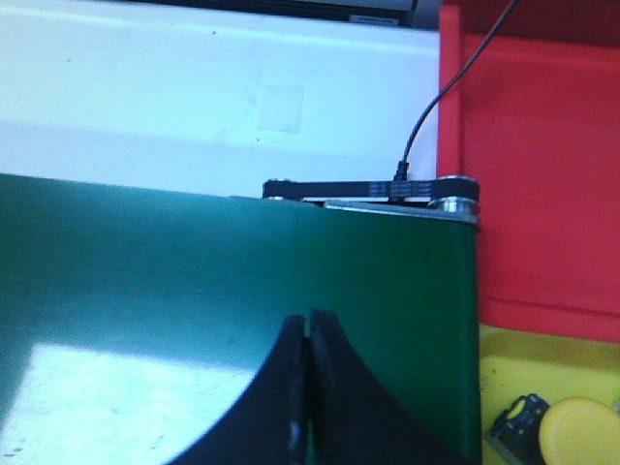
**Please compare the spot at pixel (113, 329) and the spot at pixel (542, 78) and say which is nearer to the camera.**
the spot at pixel (113, 329)

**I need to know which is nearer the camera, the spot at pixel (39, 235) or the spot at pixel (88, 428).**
the spot at pixel (88, 428)

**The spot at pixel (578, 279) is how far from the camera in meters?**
0.300 m

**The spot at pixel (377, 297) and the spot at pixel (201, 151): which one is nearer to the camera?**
the spot at pixel (377, 297)

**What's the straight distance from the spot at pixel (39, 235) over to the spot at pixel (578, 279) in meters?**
0.309 m

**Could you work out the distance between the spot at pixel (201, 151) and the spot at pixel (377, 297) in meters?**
0.181 m

